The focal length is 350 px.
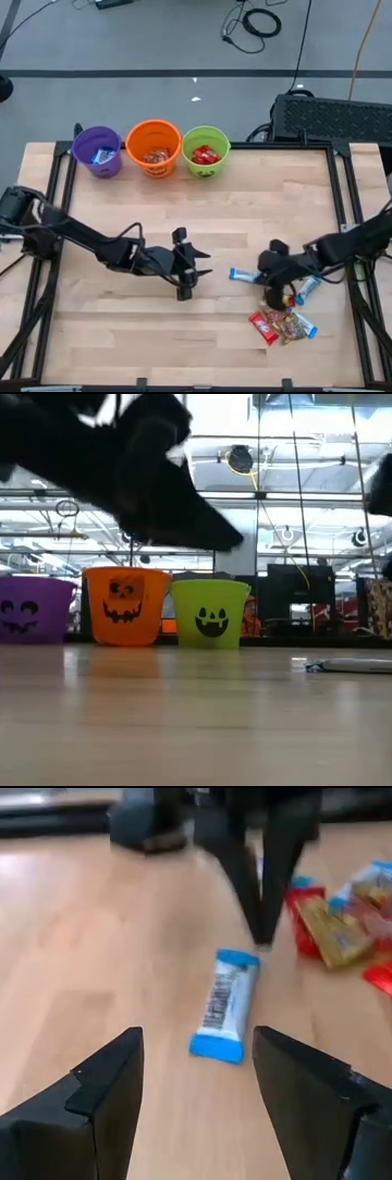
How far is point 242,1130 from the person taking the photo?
192 mm

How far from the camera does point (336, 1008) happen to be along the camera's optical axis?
0.818 feet

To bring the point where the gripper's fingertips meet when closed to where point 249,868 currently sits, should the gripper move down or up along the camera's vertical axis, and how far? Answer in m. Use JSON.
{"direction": "up", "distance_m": 0.091}

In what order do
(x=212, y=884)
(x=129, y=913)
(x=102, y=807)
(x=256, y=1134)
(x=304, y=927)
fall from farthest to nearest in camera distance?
(x=102, y=807)
(x=212, y=884)
(x=129, y=913)
(x=304, y=927)
(x=256, y=1134)

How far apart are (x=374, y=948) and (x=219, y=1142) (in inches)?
7.27

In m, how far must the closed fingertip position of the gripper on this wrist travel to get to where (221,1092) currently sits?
0.11

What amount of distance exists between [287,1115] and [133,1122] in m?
0.04

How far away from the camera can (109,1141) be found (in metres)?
0.07

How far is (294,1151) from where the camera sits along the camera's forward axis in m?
0.08

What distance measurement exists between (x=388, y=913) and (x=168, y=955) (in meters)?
0.18

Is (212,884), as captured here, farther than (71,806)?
No

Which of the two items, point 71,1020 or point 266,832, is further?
point 71,1020

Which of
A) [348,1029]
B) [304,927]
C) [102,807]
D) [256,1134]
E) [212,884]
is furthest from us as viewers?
[102,807]

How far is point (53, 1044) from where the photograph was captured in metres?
0.23

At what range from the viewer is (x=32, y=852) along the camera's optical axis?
1.452 ft

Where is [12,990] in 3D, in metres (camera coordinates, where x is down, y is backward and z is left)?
(0.006, -0.270, 0.147)

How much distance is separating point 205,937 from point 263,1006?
8.9 cm

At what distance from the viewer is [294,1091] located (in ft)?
0.27

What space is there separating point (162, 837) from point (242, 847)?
57mm

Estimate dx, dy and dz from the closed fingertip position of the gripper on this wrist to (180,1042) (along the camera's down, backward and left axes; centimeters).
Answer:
(1.8, -12.3, 1.1)

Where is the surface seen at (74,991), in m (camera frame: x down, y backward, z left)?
(0.006, -0.268, 0.095)

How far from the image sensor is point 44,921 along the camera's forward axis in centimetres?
33.7

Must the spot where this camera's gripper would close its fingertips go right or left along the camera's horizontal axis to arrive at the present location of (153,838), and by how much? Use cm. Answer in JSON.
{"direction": "left", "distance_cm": 2.9}

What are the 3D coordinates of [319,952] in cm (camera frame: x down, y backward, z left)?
(-2.4, -28.0, -9.4)

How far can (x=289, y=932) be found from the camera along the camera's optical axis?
0.31 m

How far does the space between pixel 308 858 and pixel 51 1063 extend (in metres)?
0.34
